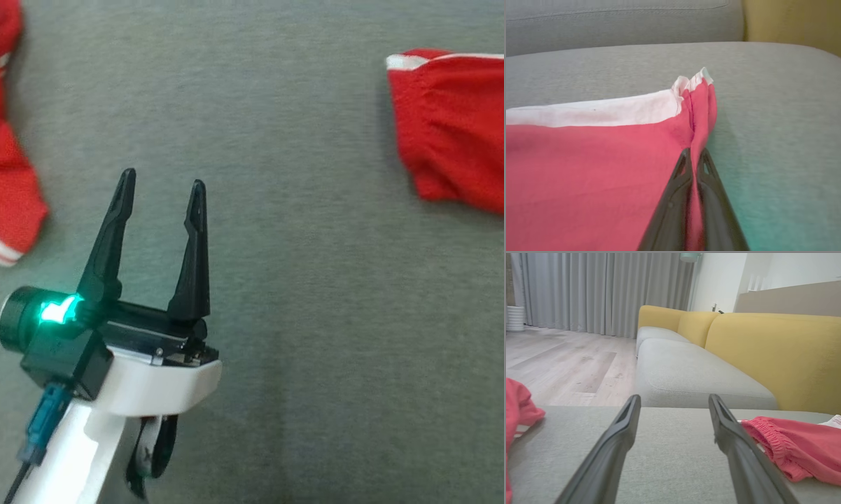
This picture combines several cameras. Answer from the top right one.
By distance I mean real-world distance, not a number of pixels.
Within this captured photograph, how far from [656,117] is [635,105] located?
0.025 metres

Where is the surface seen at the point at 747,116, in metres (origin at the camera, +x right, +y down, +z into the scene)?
(0.070, -0.009, 0.156)

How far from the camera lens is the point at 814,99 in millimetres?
166

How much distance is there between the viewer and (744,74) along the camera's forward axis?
0.193m

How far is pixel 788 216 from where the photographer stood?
107 millimetres

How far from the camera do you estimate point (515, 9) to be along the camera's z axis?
351 mm

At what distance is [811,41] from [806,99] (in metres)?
0.211

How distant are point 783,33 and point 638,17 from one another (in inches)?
10.81

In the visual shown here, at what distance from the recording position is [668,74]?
0.200 m

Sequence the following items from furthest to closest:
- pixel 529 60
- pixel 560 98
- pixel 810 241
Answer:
pixel 529 60
pixel 560 98
pixel 810 241

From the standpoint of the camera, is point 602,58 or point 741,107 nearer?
point 741,107

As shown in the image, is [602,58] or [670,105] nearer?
[670,105]

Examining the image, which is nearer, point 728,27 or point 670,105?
point 670,105

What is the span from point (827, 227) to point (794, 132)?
7.8 centimetres

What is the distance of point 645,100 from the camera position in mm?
162

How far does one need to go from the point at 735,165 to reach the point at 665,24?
0.325 m

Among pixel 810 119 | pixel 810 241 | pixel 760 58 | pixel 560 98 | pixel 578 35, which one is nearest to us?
pixel 810 241

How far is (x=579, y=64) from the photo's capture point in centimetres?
22.7

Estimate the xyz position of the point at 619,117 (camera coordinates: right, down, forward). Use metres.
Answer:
(-0.046, -0.007, 0.156)

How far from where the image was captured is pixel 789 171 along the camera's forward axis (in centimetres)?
12.4

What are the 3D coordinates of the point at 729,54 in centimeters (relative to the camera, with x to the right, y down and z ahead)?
(7.3, -9.3, 22.4)

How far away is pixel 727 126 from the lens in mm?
151

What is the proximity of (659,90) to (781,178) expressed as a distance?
137 millimetres
